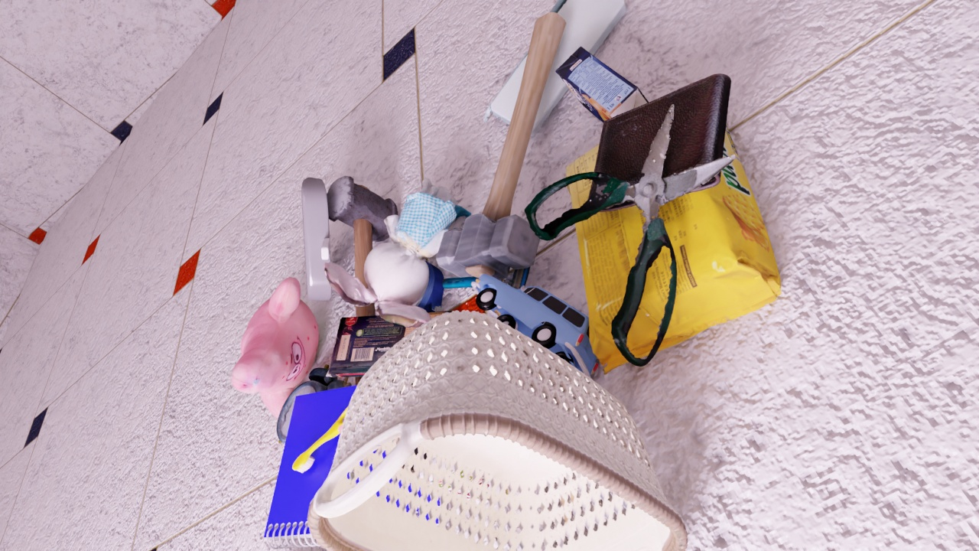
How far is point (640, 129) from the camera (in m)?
0.567
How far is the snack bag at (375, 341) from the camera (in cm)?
79.7
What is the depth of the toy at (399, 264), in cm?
81.5
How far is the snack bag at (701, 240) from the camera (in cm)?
61.1
